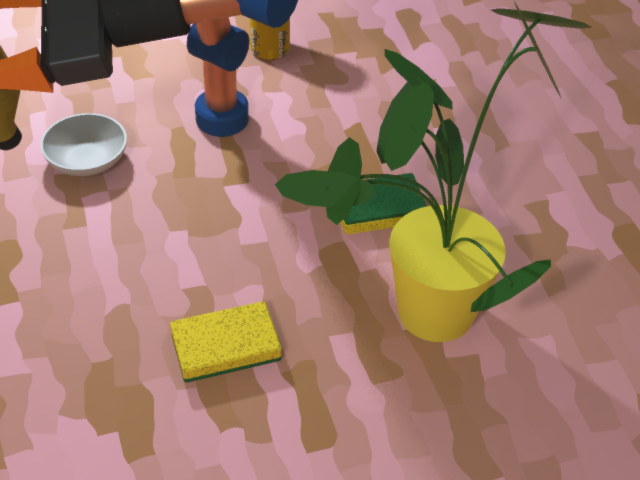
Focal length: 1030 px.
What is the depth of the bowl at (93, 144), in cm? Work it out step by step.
Actual size ~ 11.1 cm
Edge pixels: (41, 144), (125, 144)
Apparent size = 125 - 41 = 84 px
Depth = focal length * actual size / apparent size = 1030 * 11.1 / 84 = 136.1 cm
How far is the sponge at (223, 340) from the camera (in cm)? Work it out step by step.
Actual size ~ 11.4 cm
Edge pixels: (176, 352), (274, 329)
Apparent size = sqrt((274 - 176)**2 + (352 - 329)**2) = 101 px
Depth = focal length * actual size / apparent size = 1030 * 11.4 / 101 = 116.3 cm
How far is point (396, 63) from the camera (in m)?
1.081
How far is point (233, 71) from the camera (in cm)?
139.4
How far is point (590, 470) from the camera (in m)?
1.099
